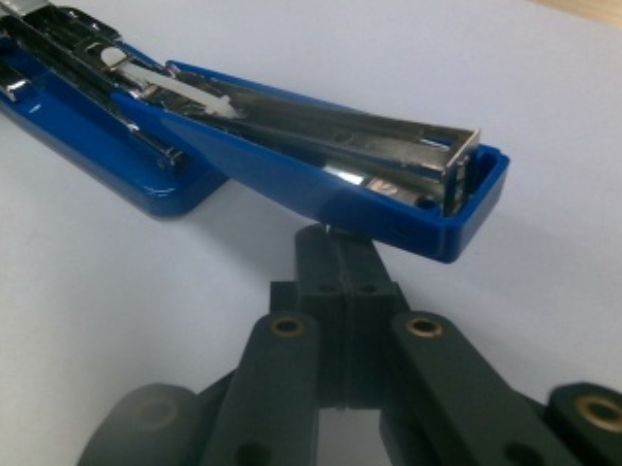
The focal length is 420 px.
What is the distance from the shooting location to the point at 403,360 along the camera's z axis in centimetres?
6.4

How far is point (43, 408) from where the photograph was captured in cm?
10.5

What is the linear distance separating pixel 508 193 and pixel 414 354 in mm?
107

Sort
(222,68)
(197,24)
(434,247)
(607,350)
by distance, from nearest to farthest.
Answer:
(434,247) < (607,350) < (222,68) < (197,24)

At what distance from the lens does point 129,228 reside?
0.450 ft

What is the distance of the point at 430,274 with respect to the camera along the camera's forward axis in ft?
0.429

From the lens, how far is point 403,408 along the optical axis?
0.067 m

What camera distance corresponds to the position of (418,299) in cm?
12.6

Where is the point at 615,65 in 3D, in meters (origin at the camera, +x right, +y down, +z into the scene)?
(0.138, -0.076, 0.197)

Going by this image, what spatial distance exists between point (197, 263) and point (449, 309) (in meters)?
0.077

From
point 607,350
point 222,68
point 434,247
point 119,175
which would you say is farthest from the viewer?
point 222,68

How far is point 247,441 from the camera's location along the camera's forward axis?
1.83 inches

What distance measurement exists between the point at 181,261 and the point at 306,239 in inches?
2.13

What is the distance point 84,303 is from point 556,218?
153 millimetres

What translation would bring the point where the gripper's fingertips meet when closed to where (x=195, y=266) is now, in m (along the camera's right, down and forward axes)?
(-0.039, 0.004, 0.017)

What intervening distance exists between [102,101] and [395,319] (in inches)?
4.92

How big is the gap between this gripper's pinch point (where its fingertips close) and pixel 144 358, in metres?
0.056

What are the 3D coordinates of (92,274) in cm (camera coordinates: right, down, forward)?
(-6.8, 1.3, 12.7)

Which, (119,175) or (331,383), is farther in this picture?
(119,175)

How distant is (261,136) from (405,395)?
5.9cm

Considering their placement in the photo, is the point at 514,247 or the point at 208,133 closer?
the point at 208,133

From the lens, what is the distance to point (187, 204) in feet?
0.456

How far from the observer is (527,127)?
0.171 meters

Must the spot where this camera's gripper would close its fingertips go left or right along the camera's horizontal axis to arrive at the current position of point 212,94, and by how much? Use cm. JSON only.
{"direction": "left", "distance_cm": 2.9}

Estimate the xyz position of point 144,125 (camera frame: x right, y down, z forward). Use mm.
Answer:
(-53, -34, 132)

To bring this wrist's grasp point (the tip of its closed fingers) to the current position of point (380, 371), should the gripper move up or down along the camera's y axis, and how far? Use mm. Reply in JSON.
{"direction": "down", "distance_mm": 18}
